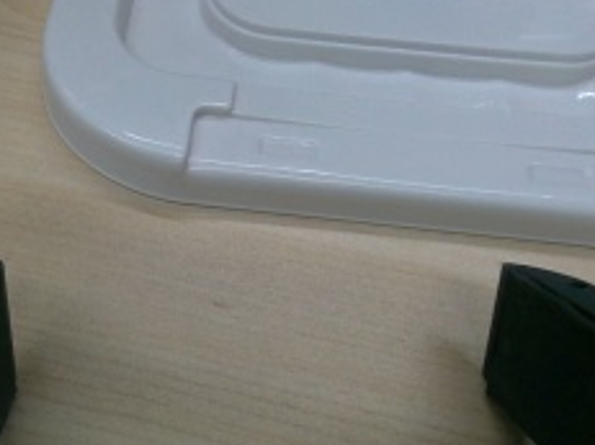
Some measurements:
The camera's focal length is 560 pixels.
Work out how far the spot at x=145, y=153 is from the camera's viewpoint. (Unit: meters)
0.107

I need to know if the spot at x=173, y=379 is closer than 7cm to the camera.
no

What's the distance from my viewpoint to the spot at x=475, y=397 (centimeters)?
10.5

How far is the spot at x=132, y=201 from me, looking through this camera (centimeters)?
11.5

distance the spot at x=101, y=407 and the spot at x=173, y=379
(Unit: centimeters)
1.4

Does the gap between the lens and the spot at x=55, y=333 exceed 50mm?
yes

